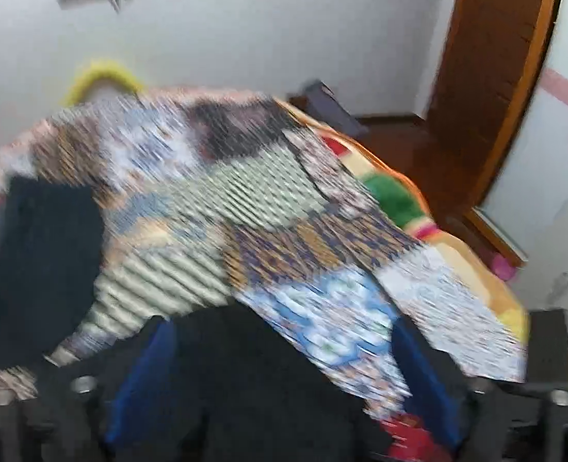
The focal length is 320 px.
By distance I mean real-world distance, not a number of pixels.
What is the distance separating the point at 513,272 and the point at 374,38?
1.523 metres

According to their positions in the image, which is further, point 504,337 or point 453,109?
point 453,109

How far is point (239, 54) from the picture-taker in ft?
4.573

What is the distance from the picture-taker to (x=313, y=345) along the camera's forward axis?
31.7 cm

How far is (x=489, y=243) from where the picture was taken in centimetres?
129.3

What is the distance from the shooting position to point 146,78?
125.7 centimetres

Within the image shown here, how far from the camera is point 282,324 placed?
0.336 meters

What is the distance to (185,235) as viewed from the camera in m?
0.400

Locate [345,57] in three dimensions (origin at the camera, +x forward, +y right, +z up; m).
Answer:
(1.659, 0.364, 1.027)

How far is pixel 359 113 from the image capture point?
79.76 inches

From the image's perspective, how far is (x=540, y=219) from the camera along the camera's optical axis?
3.367ft

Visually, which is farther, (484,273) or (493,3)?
(493,3)

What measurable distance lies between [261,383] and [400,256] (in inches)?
10.45

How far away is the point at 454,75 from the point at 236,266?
2.162 meters

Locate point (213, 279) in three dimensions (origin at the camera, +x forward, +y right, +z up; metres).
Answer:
(0.372, -0.084, -0.058)

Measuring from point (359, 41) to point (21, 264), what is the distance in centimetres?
191.7

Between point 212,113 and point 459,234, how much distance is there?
1.222 meters

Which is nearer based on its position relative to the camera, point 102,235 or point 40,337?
point 40,337

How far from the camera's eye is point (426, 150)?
2002 mm

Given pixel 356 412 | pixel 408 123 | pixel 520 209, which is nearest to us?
pixel 356 412

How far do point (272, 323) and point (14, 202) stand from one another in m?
0.455

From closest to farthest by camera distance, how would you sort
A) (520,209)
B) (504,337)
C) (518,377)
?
1. (518,377)
2. (504,337)
3. (520,209)

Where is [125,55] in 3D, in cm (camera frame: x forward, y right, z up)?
(112.6, -70.3, 78.3)
